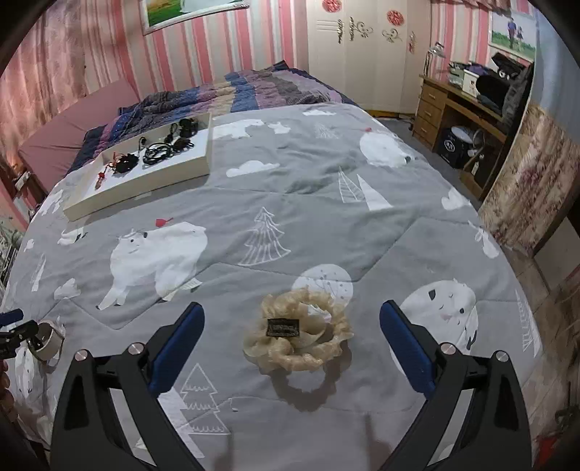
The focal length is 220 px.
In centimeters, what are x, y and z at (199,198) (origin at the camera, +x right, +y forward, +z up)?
(-12.7, 29.0, 5.6)

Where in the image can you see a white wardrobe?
(363, 47)

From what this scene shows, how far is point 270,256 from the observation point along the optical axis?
22.6 centimetres

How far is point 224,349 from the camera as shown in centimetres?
16.6

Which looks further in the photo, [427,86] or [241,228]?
[427,86]

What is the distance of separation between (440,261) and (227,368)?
0.787 ft

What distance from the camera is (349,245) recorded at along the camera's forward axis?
23.1cm

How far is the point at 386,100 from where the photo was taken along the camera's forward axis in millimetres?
2209

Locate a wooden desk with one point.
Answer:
(464, 105)

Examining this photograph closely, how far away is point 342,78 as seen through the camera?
196.7cm

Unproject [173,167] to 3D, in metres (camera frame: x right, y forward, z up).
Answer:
(-0.179, 0.294, 0.107)

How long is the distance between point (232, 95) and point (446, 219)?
1661 millimetres

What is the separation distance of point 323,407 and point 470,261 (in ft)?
0.744

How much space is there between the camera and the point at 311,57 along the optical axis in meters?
1.749

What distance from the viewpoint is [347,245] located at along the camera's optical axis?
0.231m

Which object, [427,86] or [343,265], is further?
[427,86]

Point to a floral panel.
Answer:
[526, 196]

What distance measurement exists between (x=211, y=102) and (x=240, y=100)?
0.779 ft

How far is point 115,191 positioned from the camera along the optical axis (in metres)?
0.281

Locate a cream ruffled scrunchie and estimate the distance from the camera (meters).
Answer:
[297,335], 0.161 meters

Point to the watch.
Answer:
[47,339]

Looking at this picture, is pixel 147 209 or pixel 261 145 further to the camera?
pixel 261 145
